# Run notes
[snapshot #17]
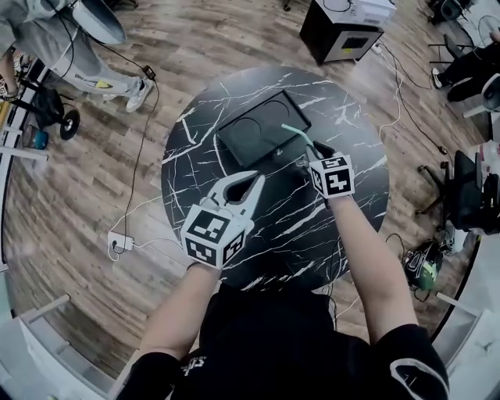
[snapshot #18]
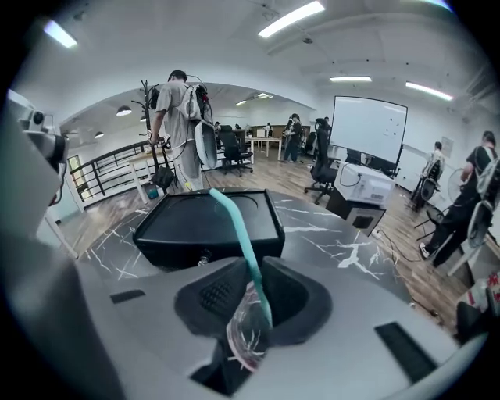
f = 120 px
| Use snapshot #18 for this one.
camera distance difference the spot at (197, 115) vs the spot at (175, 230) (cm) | 66.5 |
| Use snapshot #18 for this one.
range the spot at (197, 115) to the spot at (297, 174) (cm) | 252.5 |
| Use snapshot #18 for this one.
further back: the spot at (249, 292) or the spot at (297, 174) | spot at (297, 174) |
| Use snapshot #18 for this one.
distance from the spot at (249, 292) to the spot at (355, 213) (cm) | 107.5 |
